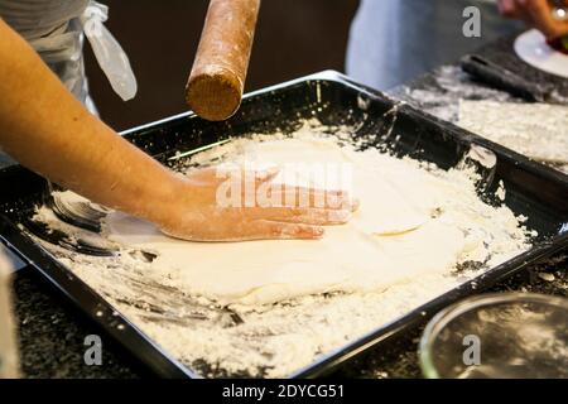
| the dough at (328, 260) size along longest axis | 340 mm |
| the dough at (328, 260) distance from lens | 1099 mm |
